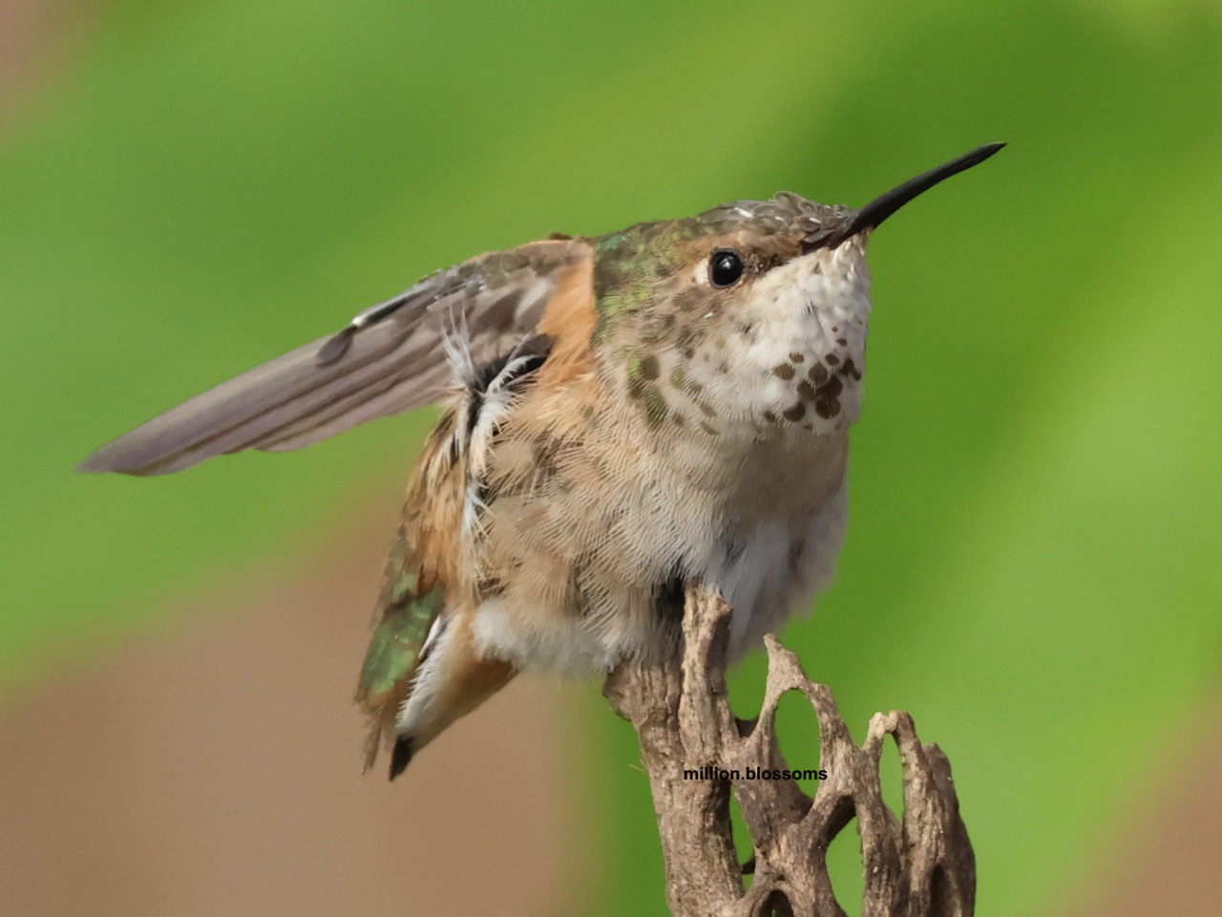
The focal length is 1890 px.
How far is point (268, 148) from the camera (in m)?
0.182
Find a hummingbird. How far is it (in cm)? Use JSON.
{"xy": [584, 444], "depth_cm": 14.9}
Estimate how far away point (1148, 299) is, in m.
0.176
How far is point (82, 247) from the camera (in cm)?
18.2
